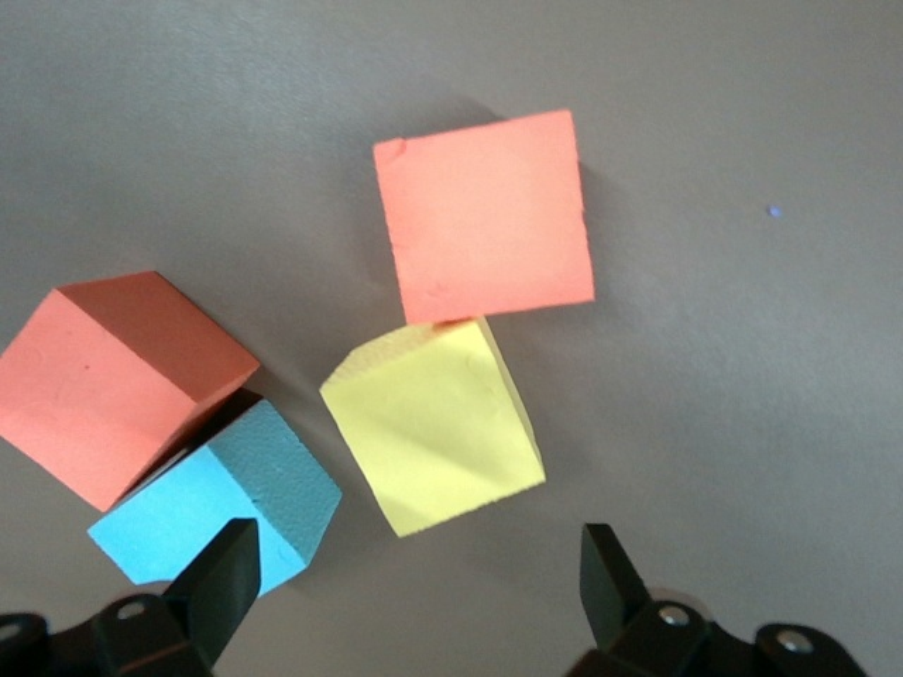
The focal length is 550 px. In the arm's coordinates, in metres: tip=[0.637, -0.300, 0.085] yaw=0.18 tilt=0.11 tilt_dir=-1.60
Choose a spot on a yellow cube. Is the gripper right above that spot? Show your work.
Yellow cube: at (433, 426)
Where the gripper would land: (429, 500)
Error right in the image ≈ 0.003 m
Error up in the image ≈ 0.028 m
Image right, in the arm's axes = (cos(yaw), sin(yaw)) = (cos(0.18), sin(0.18)) = (0.984, 0.179)
Image up, in the arm's axes = (-sin(yaw), cos(yaw)) = (-0.179, 0.984)
Move = error right × image right + error up × image up = 0.003 × (0.984, 0.179) + 0.028 × (-0.179, 0.984) = (-0.002, 0.028) m
Goal = tip + move = (0.637, -0.300) + (-0.002, 0.028) = (0.635, -0.272) m
Length of the move = √((-0.002)² + 0.028²) = 0.028 m
Lined up (within 0.02 m)? 0.028 ≥ 0.02, so no
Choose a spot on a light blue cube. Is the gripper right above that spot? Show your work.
Light blue cube: at (212, 507)
Where the gripper would land: (429, 500)
Error right in the image ≈ -0.080 m
Error up in the image ≈ -0.003 m
Image right, in the arm's axes = (cos(yaw), sin(yaw)) = (cos(0.18), sin(0.18)) = (0.984, 0.179)
Image up, in the arm's axes = (-sin(yaw), cos(yaw)) = (-0.179, 0.984)
Move = error right × image right + error up × image up = -0.080 × (0.984, 0.179) + (-0.003) × (-0.179, 0.984) = (-0.078, -0.017) m
Goal = tip + move = (0.637, -0.300) + (-0.078, -0.017) = (0.559, -0.317) m
Length of the move = √((-0.078)² + (-0.017)²) = 0.080 m
Lined up (within 0.02 m)? 0.080 ≥ 0.02, so no
